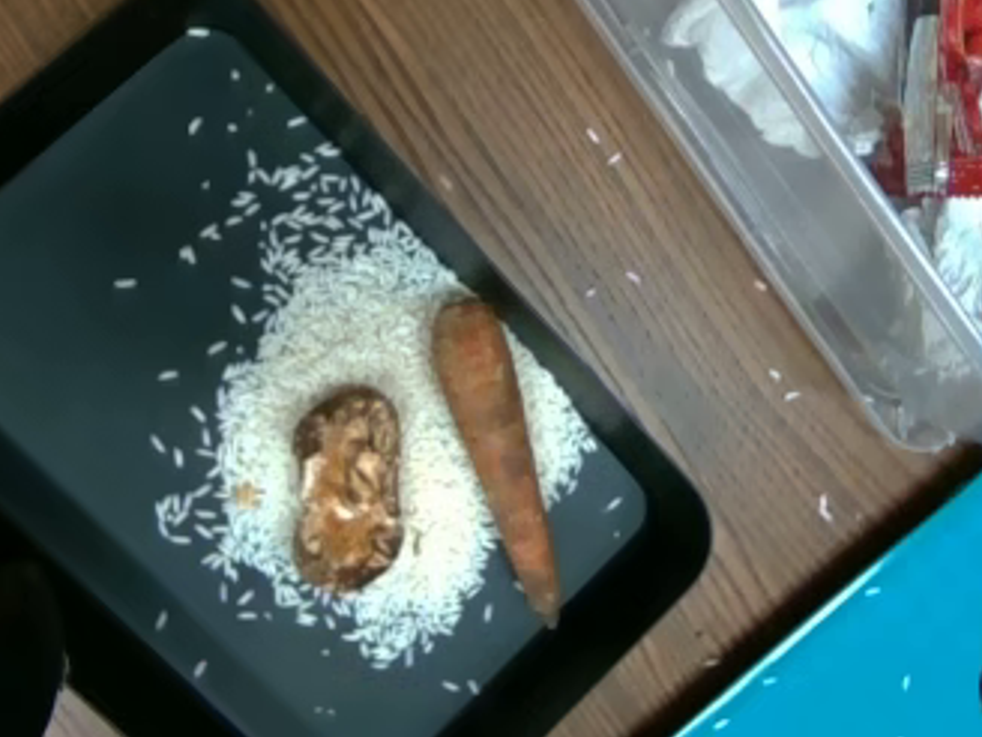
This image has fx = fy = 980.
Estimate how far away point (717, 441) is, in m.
0.38
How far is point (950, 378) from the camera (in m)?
0.34
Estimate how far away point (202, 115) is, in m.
0.33
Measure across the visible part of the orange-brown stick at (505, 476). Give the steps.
Real size ≈ 12.4 cm
Endpoints: (457, 304), (548, 624)
Size in pixels = √((548 - 457)² + (624 - 304)²) = 333 px
